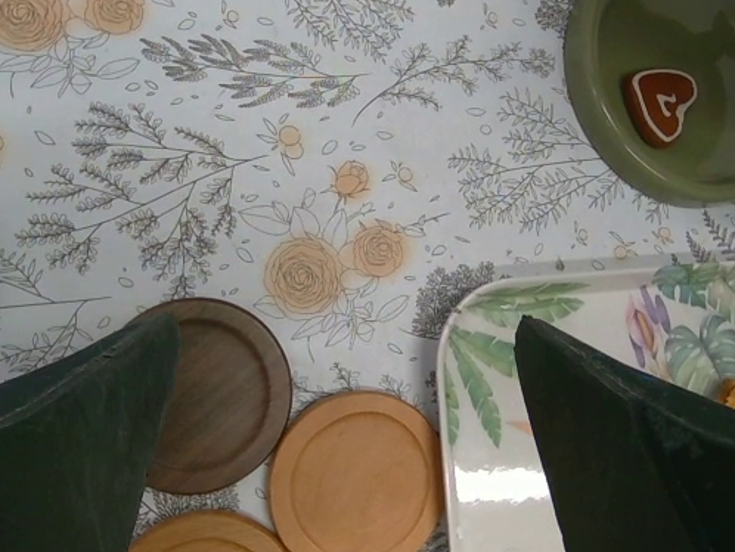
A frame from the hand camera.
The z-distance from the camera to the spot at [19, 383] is 10 centimetres.
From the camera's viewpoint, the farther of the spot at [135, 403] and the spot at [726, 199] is the spot at [726, 199].
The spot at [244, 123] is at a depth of 29 centimetres.
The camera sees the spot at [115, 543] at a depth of 11 centimetres.
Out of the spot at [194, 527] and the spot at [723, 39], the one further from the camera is the spot at [723, 39].
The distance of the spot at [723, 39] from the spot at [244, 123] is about 31 centimetres.
